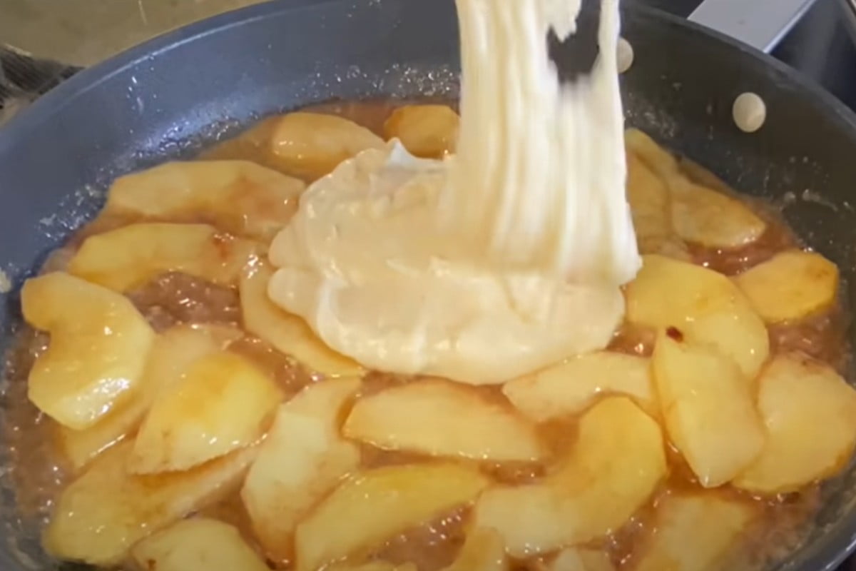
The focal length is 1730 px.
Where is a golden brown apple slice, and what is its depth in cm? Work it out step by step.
Position in the image: (132, 503)
Endpoints: (43, 537), (255, 452)
Size in the image = √((255 - 43)² + (537 - 452)²) = 228 px
Actual size ≈ 6.3 cm
Depth = focal length × actual size / size in the image = 1730 × 6.3 / 228 = 47.8 cm
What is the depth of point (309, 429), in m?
0.490
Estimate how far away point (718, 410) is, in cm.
47.9
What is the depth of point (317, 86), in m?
0.612
